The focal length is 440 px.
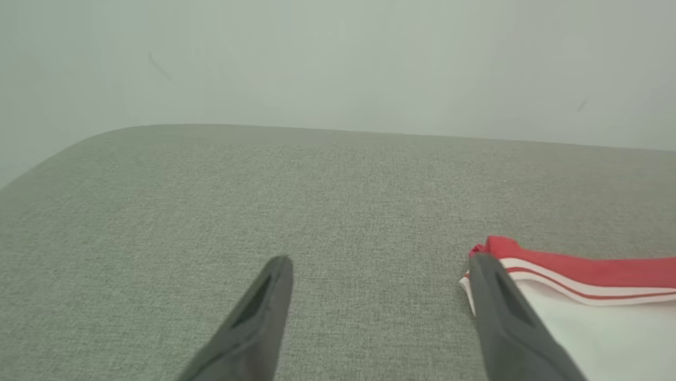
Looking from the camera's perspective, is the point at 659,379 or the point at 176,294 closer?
the point at 659,379

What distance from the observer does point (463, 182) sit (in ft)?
1.109

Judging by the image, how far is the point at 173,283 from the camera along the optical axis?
24.7 centimetres

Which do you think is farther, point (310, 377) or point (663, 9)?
point (663, 9)

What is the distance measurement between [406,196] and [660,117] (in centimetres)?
49.3

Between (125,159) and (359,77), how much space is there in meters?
0.323

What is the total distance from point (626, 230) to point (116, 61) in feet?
2.104

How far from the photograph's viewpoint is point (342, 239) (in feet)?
0.894

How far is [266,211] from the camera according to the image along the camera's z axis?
305 millimetres

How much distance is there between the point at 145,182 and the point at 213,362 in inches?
12.35

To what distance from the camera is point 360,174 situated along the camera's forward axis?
0.355m

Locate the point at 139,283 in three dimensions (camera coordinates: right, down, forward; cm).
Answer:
(-11.3, 5.3, 25.0)

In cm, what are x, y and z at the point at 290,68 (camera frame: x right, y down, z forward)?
(-6.1, -16.1, 61.4)

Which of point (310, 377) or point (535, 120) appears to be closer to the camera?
point (310, 377)

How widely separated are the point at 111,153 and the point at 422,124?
39.1cm

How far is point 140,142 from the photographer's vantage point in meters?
0.443

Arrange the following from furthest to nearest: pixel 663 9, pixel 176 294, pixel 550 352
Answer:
pixel 663 9 → pixel 176 294 → pixel 550 352

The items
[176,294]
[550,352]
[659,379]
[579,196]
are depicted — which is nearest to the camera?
[550,352]

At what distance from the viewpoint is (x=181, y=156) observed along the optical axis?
0.405 meters

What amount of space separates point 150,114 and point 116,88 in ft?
0.175

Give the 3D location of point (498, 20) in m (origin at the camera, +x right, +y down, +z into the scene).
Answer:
(0.202, -0.212, 0.558)

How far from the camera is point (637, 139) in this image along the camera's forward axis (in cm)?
60.1

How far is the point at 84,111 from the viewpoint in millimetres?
673
